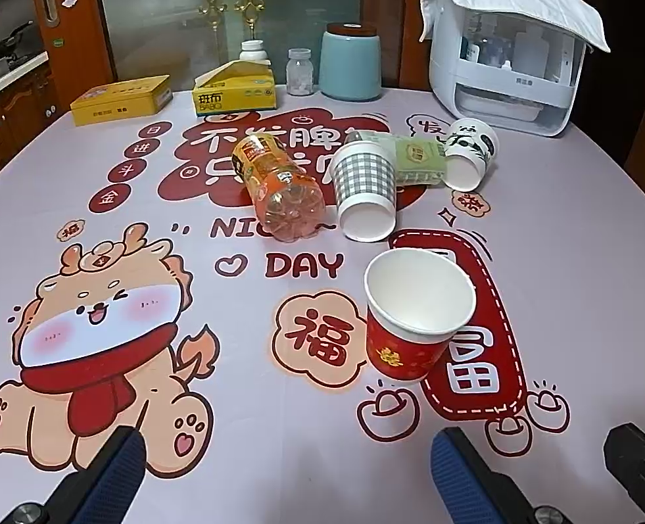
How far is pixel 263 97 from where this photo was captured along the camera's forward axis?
2.058 feet

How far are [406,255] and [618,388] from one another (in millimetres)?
239

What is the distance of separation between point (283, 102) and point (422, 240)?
41.3 centimetres

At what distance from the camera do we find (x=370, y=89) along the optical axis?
681 millimetres

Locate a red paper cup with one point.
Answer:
[415,317]

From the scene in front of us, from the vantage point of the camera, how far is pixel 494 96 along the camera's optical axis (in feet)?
2.022

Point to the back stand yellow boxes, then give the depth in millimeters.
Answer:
(122,100), 633 millimeters

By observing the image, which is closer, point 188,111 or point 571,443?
point 571,443

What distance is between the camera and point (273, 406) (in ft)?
0.862

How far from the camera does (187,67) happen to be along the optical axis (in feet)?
2.478

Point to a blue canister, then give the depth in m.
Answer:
(350, 64), 0.639 m

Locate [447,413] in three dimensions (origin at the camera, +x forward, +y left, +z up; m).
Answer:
(0.263, -0.091, -0.104)

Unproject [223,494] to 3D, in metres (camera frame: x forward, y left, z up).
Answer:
(0.214, 0.060, -0.142)

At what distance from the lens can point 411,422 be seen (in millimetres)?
258

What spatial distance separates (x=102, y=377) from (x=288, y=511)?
175 millimetres

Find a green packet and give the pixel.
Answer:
(411, 159)

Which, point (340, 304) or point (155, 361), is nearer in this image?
point (155, 361)

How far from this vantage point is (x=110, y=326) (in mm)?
307

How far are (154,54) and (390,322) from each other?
0.787 m

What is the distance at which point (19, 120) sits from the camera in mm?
1348

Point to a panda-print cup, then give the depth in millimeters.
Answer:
(471, 152), 445 millimeters

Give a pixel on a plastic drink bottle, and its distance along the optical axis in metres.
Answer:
[280, 189], 0.352 metres

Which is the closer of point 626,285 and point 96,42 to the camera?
point 626,285
